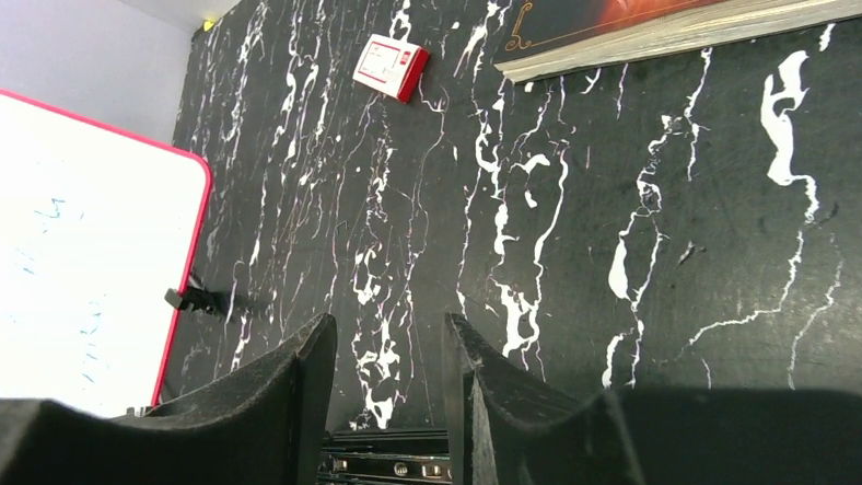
the red-and-white box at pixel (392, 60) forward separation from the gripper tips along the approach axis: 10.3 inches
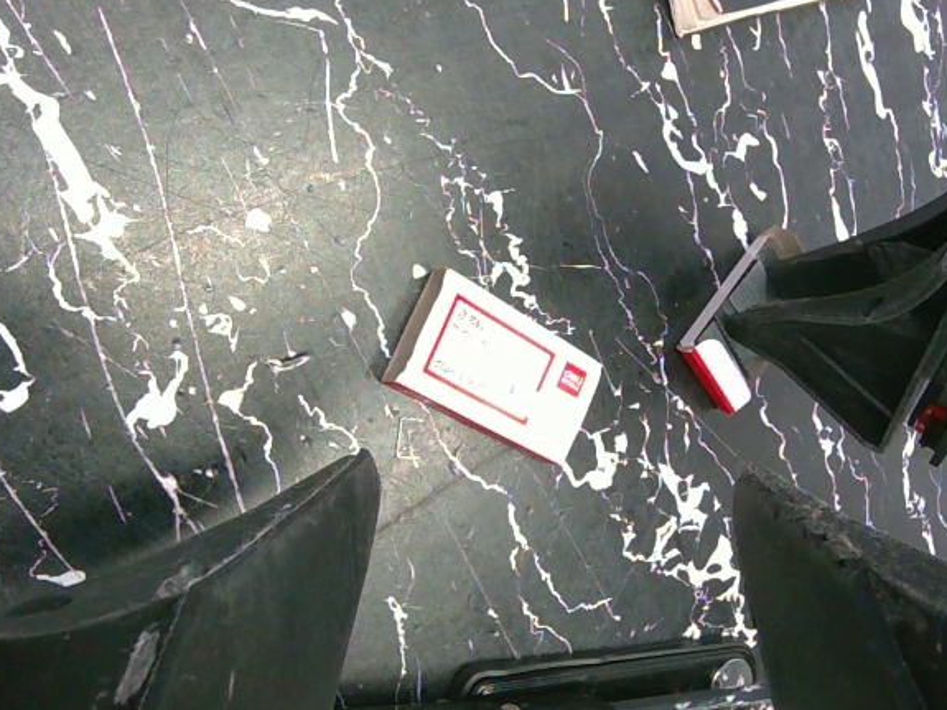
the red-and-white box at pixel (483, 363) forward separation from the gripper tips along the approach axis: 2.7 inches
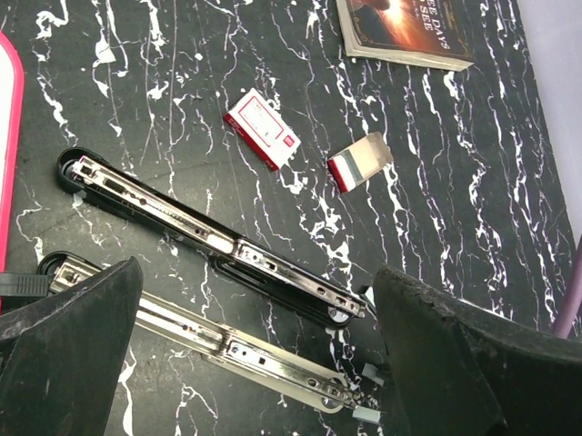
the red-and-white box at pixel (257, 123) forward separation from the gripper tips along the approach axis: 8.4 inches
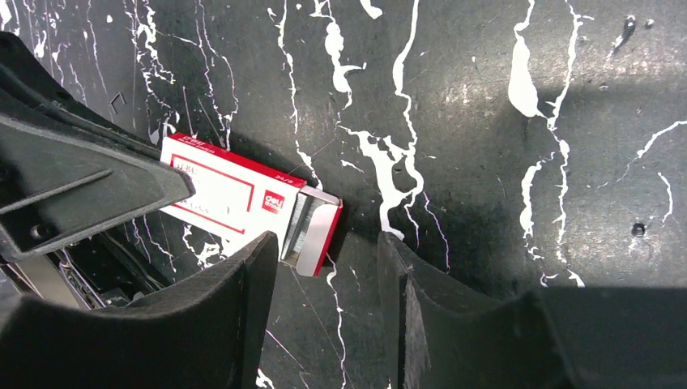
the red-and-white box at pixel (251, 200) forward separation from the gripper tips along the approach axis: 0.8 inches
